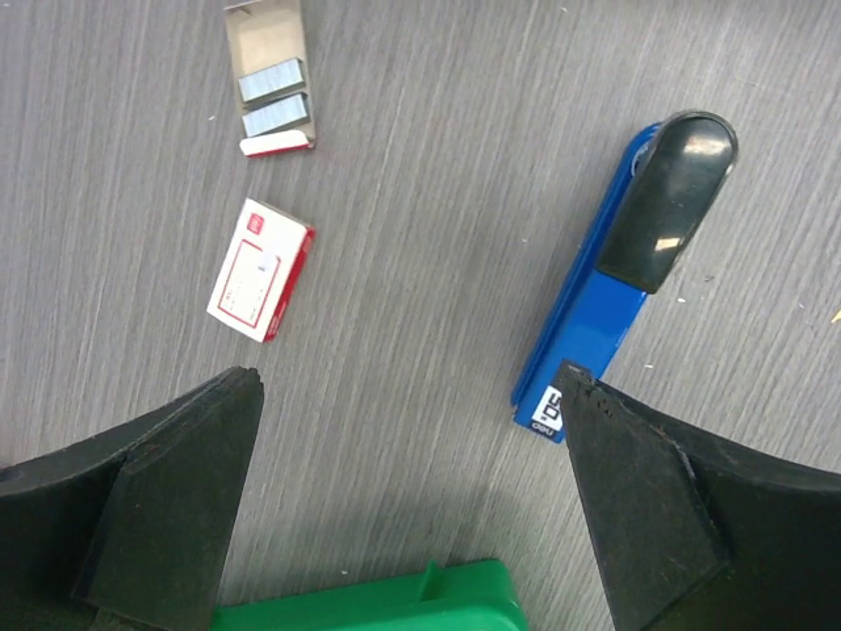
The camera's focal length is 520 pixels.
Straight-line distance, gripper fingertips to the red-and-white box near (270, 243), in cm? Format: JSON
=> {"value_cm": 15.7}
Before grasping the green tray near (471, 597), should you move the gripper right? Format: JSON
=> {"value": true}
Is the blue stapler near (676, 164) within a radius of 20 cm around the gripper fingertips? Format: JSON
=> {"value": true}
